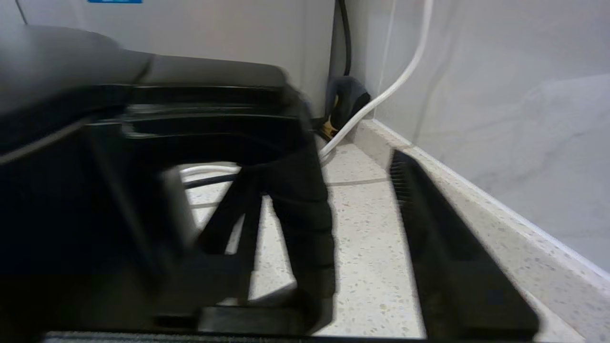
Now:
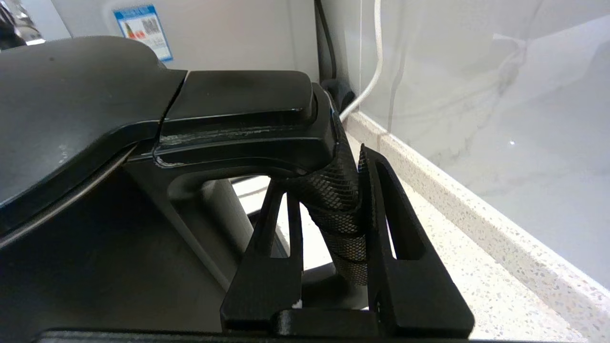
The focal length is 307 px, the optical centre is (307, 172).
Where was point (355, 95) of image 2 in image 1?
[371, 97]
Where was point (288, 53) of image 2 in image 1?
[296, 34]
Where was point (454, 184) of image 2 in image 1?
[514, 217]
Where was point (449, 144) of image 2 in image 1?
[512, 160]
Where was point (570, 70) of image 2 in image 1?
out of view
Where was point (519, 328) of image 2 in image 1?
out of view
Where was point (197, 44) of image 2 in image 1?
out of view
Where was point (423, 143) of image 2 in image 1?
[467, 160]
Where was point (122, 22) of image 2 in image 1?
out of view
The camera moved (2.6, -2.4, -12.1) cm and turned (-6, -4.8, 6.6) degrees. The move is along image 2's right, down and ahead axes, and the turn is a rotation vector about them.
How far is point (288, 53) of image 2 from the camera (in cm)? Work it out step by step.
Same point in image 1: (296, 34)
Lens distortion: small
Without the rotation = (296, 34) rotated by (6, 4.8, -6.6) degrees = (303, -6)
Parallax in y = -6 - 53 = -59 px
Pixels from centre = -6 - 172 = -178 px
Depth = (focal length * move down - pixels from centre * move ahead) / parallax = (307 * (-2.4) - (-178) * (-12.1)) / (-59) = (-736.8 - 2153.8) / (-59) = -2890.6 / (-59) = 49.0 cm
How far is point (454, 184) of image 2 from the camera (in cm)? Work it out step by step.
Same point in image 1: (514, 217)
Lens distortion: small
Without the rotation = (514, 217) rotated by (6, 4.8, -6.6) degrees = (555, 159)
Parallax in x = 555 - 454 = 101 px
Pixels from centre = 555 - 307 = 248 px
Depth = (focal length * move right - pixels from centre * move ahead) / parallax = (307 * 2.6 - 248 * (-12.1)) / 101 = (798.2 - (-3000.8)) / 101 = 3799 / 101 = 37.6 cm
